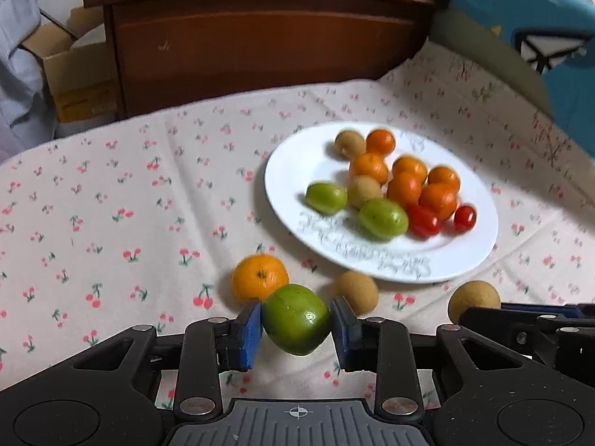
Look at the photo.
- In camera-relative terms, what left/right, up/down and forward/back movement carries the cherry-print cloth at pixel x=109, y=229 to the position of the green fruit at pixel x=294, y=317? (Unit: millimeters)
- 145 mm right, 33 mm down, 103 mm back
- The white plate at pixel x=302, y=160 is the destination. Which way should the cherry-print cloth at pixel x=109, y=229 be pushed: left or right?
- right
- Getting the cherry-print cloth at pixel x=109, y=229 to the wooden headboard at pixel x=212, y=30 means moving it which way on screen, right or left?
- right
